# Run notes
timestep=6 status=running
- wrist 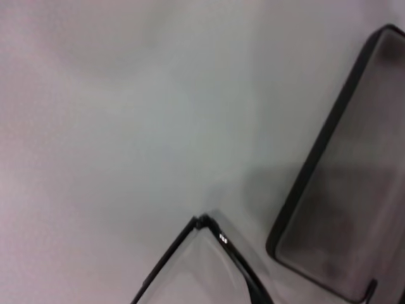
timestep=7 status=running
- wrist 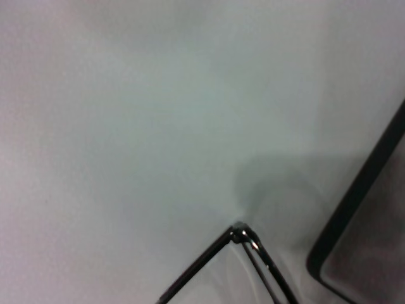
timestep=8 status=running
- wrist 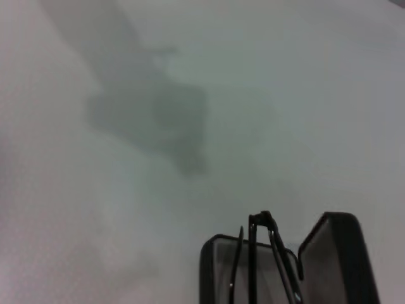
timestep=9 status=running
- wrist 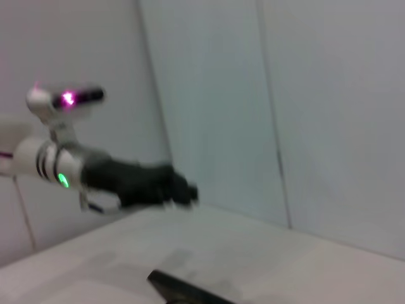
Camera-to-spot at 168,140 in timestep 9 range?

approx. 108.7 centimeters

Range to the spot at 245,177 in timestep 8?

approx. 30.1 centimeters

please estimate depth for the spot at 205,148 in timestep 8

approx. 29.8 centimeters

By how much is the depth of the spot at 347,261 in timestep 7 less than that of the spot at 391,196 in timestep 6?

4.2 centimeters

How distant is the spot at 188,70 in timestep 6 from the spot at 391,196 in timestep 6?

approx. 15.1 centimeters

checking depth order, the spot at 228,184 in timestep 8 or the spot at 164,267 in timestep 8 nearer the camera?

the spot at 164,267 in timestep 8

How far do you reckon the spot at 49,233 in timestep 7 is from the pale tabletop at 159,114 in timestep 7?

approx. 7.5 centimeters

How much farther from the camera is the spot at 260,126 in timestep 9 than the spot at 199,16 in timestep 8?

39.1 centimeters

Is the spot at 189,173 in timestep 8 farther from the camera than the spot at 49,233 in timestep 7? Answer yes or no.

yes

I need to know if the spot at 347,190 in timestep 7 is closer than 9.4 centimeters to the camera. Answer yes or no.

no

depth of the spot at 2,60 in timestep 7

approx. 17.1 centimeters

